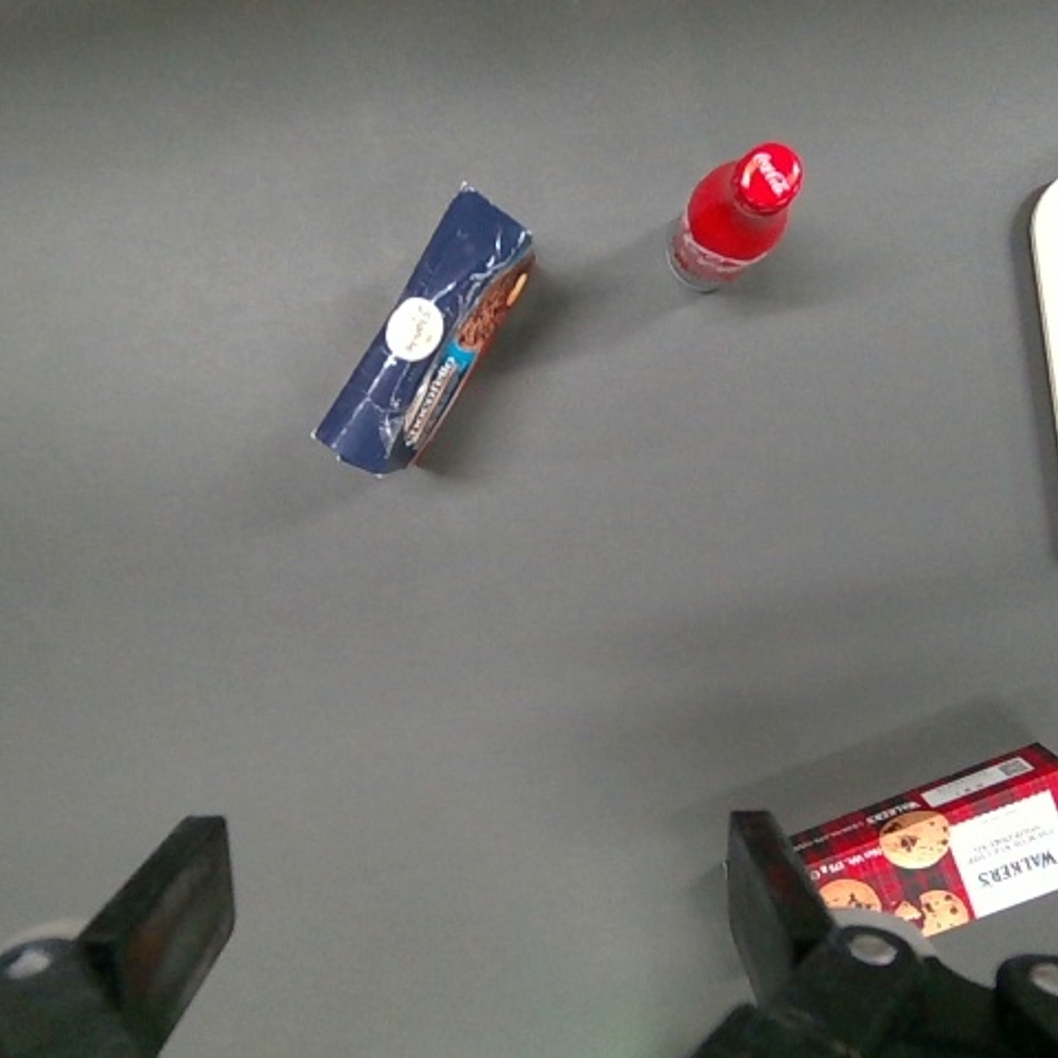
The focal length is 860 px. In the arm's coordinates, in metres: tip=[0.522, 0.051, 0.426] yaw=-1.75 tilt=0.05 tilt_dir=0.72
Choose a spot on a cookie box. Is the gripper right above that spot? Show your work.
Cookie box: pixel (457, 298)
Where the gripper would land: (539, 536)
Error right in the image ≈ -0.039 m
Error up in the image ≈ 0.141 m
Image right, in the arm's axes = (cos(yaw), sin(yaw)) = (cos(-1.75), sin(-1.75)) = (-0.178, -0.984)
Image up, in the arm's axes = (-sin(yaw), cos(yaw)) = (0.984, -0.178)
Move = error right × image right + error up × image up = -0.039 × (-0.178, -0.984) + 0.141 × (0.984, -0.178) = (0.146, 0.013) m
Target = tip + move = (0.522, 0.051) + (0.146, 0.013) = (0.668, 0.064) m
Length of the move = √(0.146² + 0.013²) = 0.147 m
Lined up (within 0.02 m)? 0.147 ≥ 0.02, so no
